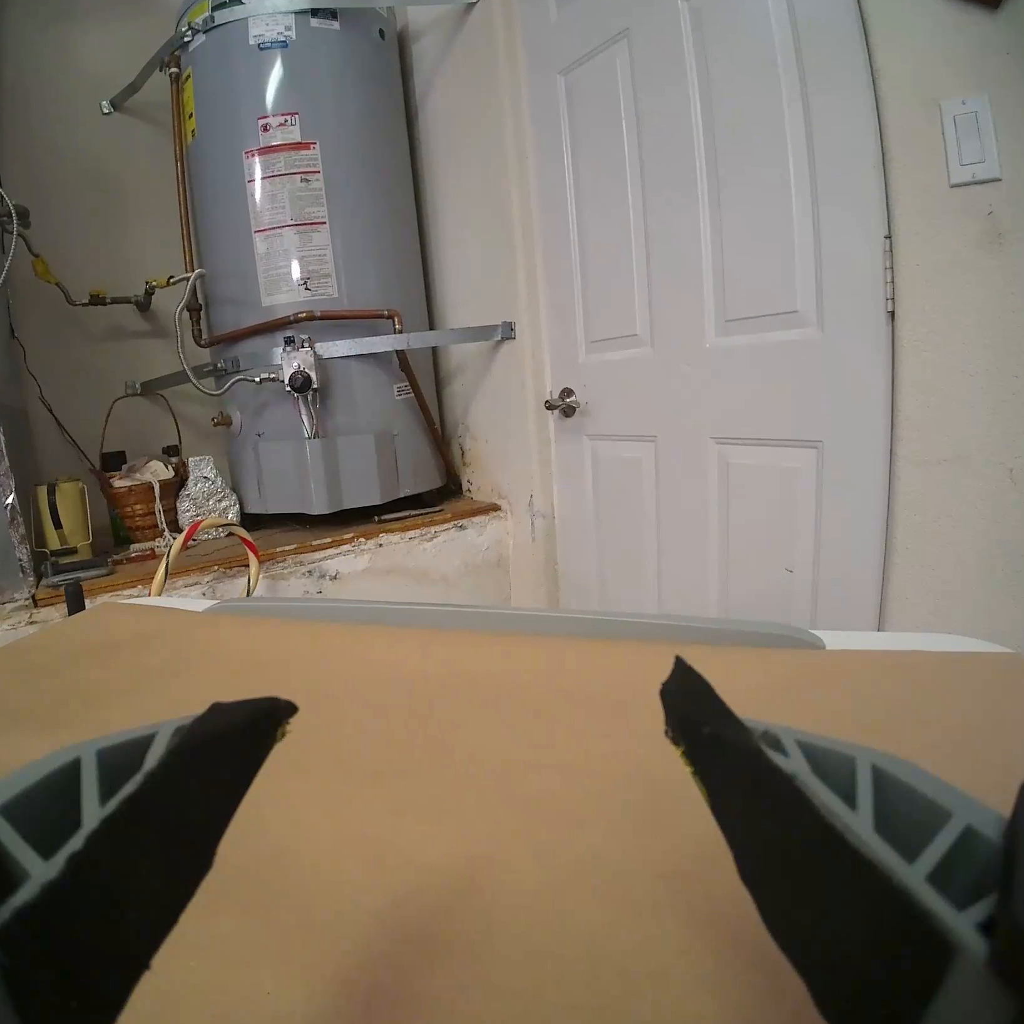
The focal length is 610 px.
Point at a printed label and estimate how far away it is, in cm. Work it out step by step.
Position in the image: (288, 211)
Opposite edges: (252, 227), (328, 217)
Apparent span = √((328 − 252)² + (227 − 217)²) = 77 px
Real span ≈ 18.7 cm
Depth = focal length × real span / apparent span = 610 × 18.7 / 77 = 148.1 cm
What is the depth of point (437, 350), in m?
1.802
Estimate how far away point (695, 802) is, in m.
0.208
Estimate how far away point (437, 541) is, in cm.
156.6
